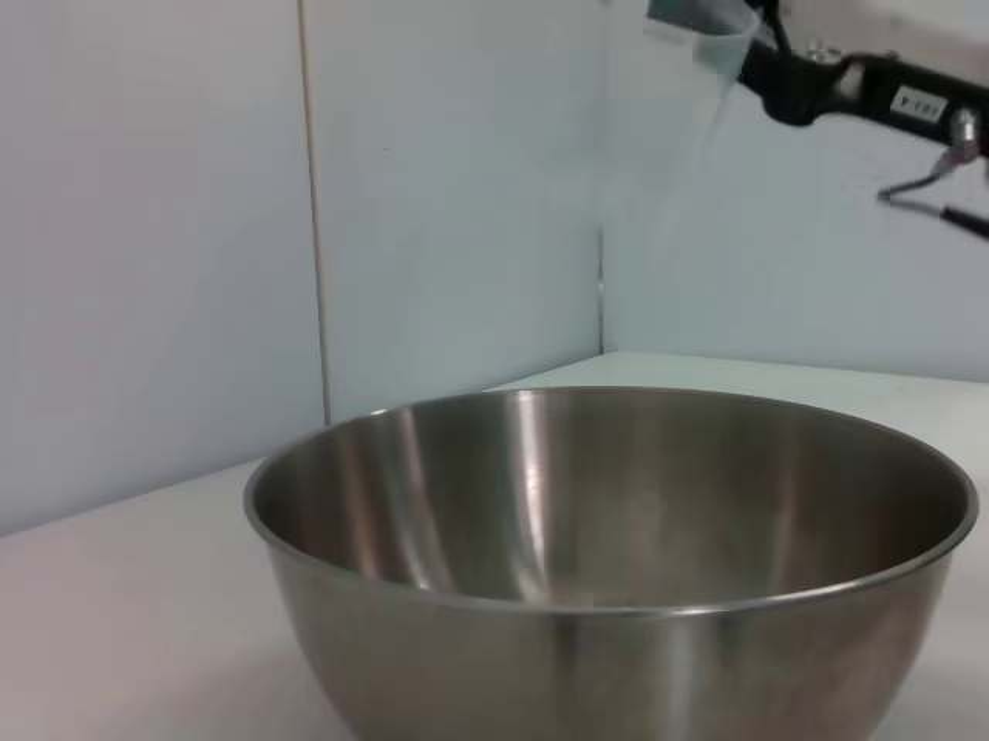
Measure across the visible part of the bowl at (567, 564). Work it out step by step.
True size ~ 16.3 cm
Edges: (274, 564), (948, 564)
Size in pixels = 948 - 274 = 674 px
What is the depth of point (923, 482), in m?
0.29
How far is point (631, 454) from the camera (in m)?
0.40
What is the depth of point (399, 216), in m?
0.73
